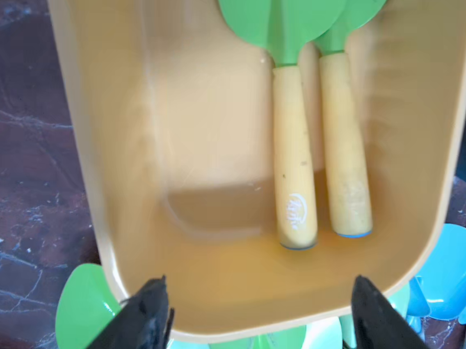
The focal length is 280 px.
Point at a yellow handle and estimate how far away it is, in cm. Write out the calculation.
Position in the image: (293, 176)
Endpoints: (286, 66), (298, 248)
Span in pixels = √((298 − 286)² + (248 − 66)²) = 182 px
Actual span ≈ 9.7 cm
Depth = focal length × actual span ÷ span in pixels = 280 × 9.7 ÷ 182 = 14.9 cm
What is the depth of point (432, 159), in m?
0.141
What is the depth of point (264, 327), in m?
0.137
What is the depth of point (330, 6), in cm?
14.8
